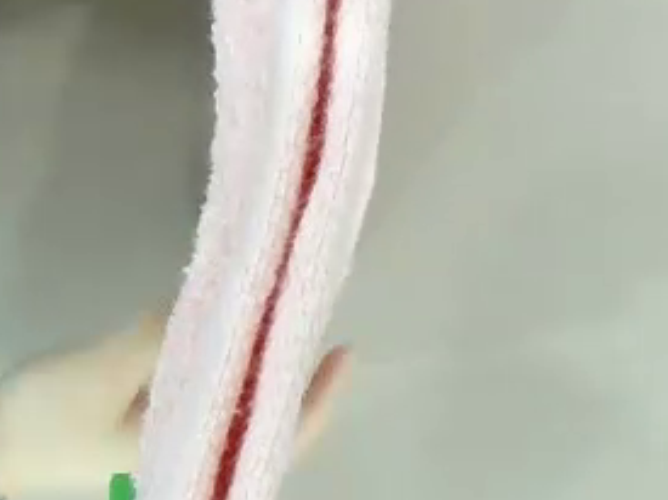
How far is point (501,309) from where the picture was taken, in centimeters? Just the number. 54.5
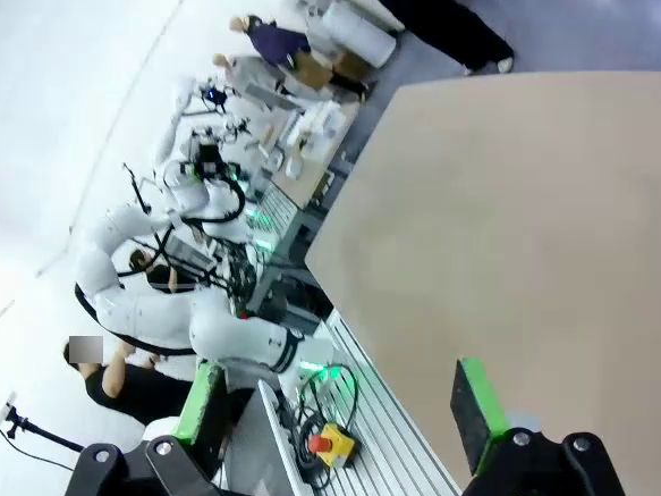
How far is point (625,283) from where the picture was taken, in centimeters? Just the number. 36.1
